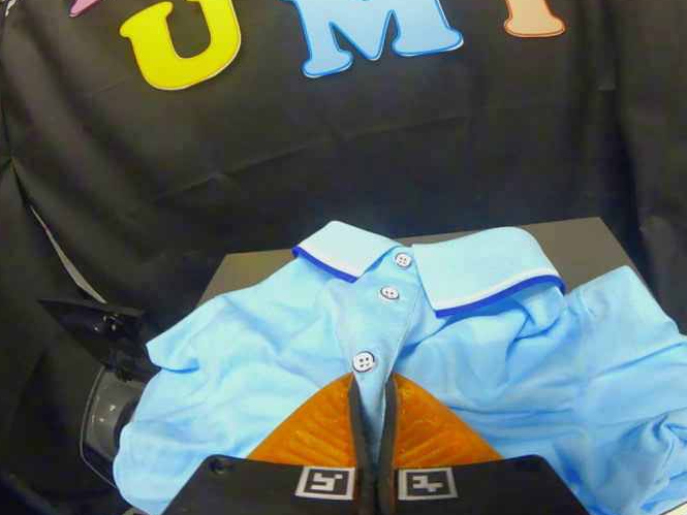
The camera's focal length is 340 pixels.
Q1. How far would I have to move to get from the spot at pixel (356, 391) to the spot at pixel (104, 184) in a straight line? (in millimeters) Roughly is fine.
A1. 946 millimeters.

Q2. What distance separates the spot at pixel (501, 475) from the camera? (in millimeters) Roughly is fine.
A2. 62 millimeters.

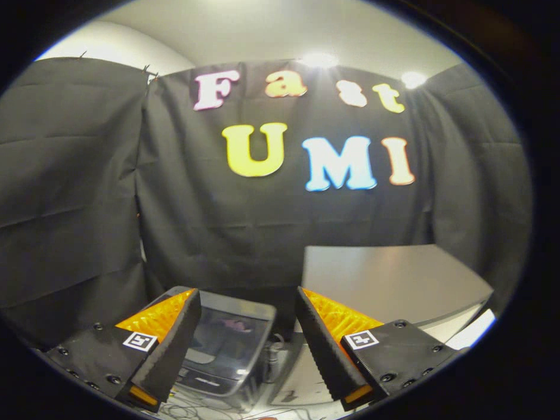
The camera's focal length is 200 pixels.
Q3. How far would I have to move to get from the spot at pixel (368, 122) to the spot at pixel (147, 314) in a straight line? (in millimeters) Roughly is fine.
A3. 1249 millimeters.

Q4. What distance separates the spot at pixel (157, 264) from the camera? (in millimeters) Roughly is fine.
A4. 852 millimeters.

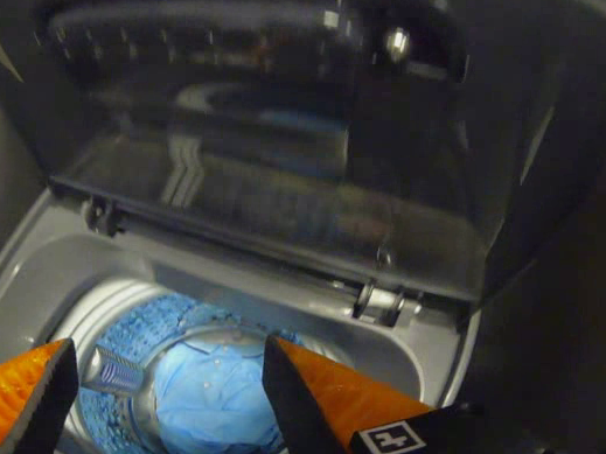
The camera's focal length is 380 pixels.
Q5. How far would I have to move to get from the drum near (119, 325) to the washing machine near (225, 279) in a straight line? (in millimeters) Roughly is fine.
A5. 159 millimeters.

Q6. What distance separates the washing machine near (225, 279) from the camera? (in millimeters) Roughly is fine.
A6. 284 millimeters.

